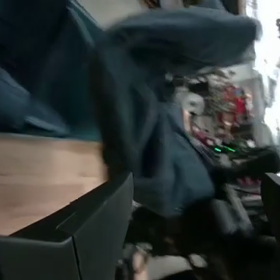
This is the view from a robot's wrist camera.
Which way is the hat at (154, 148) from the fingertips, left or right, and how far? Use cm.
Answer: 2.7 cm left.
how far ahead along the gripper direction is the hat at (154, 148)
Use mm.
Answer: Roughly 61 mm.
